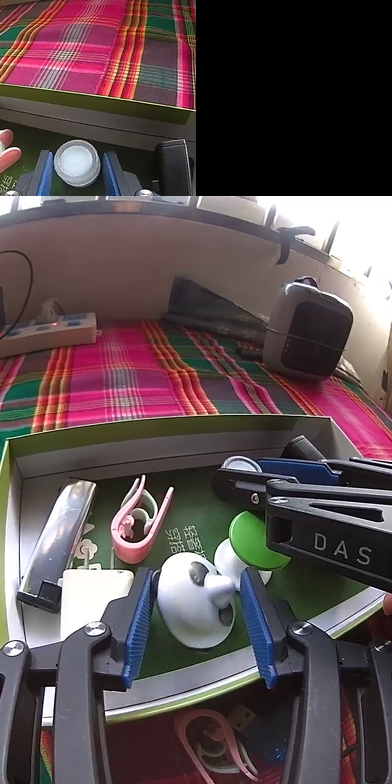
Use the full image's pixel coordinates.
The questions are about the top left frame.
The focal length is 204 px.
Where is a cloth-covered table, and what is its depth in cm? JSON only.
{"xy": [77, 39], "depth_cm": 22.2}
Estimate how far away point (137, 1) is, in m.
0.264
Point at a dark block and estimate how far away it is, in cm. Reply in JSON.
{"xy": [172, 171], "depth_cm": 9.2}
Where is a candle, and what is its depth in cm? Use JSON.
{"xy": [76, 163], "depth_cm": 11.6}
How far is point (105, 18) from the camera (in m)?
0.242
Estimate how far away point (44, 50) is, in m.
0.223
